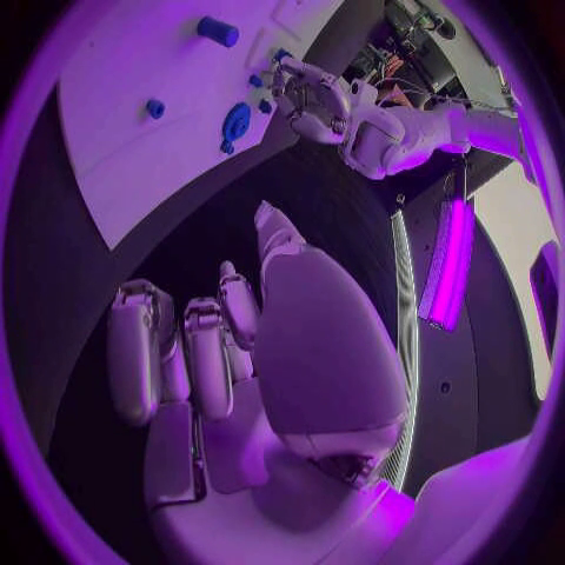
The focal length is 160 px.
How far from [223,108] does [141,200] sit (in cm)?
15.4

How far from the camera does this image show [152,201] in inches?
6.92

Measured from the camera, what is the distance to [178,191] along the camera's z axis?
9.19 inches

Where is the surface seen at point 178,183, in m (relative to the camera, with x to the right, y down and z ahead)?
(-0.159, -0.127, 0.205)

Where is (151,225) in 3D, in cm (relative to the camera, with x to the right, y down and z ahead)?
(-21.6, -7.8, 21.4)

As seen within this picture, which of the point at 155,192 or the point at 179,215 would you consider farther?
the point at 179,215

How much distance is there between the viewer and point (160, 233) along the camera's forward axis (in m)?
0.252

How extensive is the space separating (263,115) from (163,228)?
28.1 cm

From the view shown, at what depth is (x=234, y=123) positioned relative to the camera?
20.4 centimetres

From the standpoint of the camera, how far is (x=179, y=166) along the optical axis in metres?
0.183

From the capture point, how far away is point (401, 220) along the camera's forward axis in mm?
2043

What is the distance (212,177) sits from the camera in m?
0.304

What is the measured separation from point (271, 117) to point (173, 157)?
10.27 inches

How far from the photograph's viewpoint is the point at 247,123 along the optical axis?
0.731 feet

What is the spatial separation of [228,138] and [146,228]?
18.7 centimetres

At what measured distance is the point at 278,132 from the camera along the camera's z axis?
0.419 metres

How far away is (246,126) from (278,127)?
230 millimetres

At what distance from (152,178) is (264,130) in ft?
0.958

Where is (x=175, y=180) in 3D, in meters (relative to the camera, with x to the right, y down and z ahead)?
(-0.157, -0.126, 0.197)
